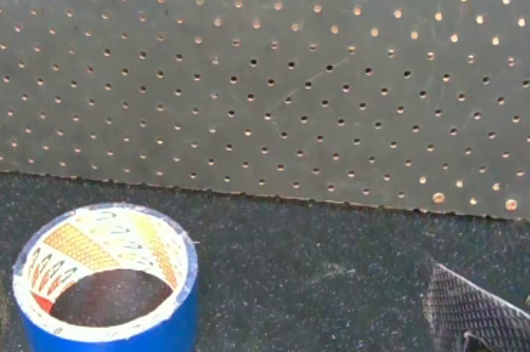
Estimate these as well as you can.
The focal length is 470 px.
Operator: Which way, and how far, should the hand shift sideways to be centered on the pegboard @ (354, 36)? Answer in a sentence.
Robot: The left/right displacement of the pegboard @ (354, 36) relative to the tool tip is 8.5 centimetres right.
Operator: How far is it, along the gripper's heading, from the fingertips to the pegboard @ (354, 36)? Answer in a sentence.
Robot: For the fingertips to be even with the pegboard @ (354, 36), the arm must advance 22.4 centimetres.
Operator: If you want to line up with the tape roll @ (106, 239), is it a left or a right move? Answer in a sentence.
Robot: Relative to the end effector, the tape roll @ (106, 239) falls on the left.
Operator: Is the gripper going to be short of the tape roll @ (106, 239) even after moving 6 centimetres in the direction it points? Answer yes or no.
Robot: Yes.
